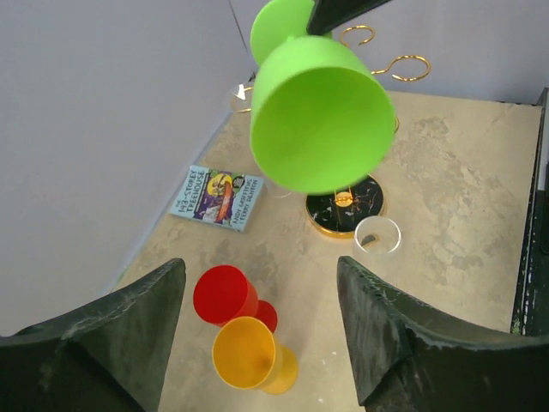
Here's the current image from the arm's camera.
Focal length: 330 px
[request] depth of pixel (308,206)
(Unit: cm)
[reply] 67.6 cm
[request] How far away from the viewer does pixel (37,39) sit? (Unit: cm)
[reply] 50.0 cm
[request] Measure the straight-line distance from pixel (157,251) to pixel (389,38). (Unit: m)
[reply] 0.710 m
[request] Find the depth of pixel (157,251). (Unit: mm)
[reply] 729 mm
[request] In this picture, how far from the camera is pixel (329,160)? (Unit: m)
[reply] 0.214 m
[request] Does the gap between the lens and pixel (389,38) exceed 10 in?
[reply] yes
